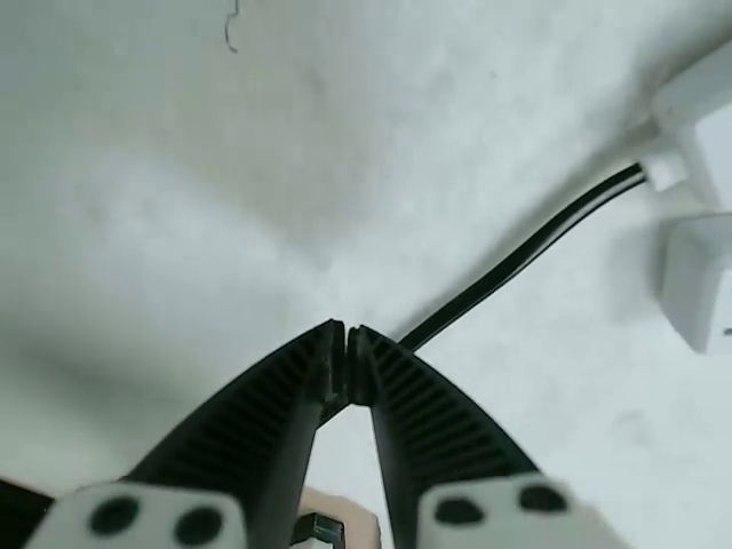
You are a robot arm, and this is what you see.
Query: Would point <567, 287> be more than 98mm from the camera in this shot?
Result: Yes
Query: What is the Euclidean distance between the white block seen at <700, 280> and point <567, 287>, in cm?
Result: 3.2
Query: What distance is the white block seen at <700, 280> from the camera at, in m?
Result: 0.122
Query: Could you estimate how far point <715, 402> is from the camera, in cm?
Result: 16.2
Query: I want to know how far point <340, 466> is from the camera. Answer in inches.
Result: 7.4
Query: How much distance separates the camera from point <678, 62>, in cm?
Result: 11.6
